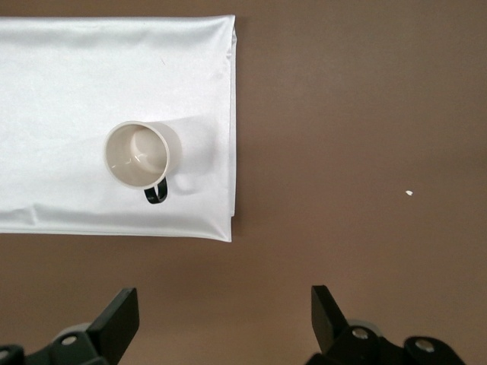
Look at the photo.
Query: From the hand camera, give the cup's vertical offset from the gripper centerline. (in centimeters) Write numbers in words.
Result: Eight centimetres up
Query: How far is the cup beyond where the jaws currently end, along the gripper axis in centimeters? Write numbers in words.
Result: Thirty-three centimetres
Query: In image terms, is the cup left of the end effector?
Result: Yes
